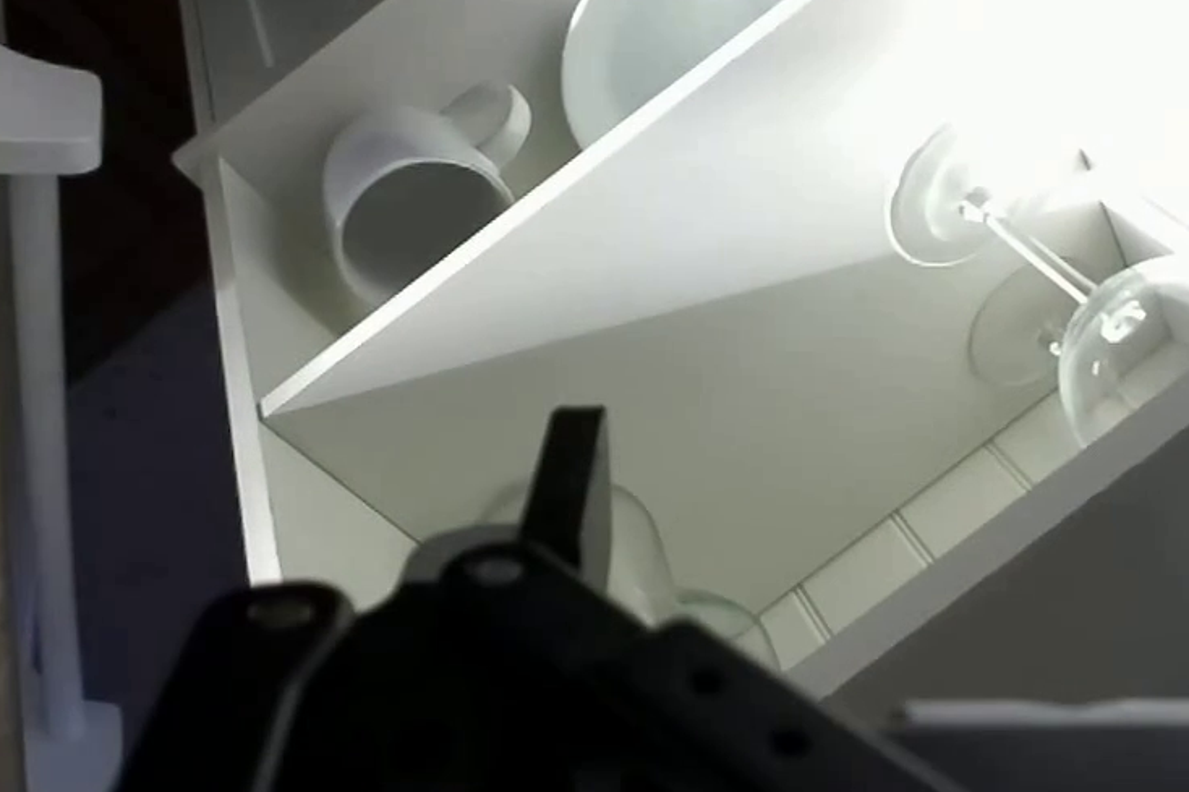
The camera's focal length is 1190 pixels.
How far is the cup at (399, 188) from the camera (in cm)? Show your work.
True size ≈ 12.8 cm
Endpoints: (329, 240), (522, 98)
Size in pixels = sqrt((522 - 329)^2 + (240 - 98)^2) = 240 px
Distance = focal length * true size / size in pixels = 1190 * 12.8 / 240 = 63.5 cm
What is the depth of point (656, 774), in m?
0.086
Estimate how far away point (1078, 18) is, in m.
0.484
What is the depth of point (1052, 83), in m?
0.528
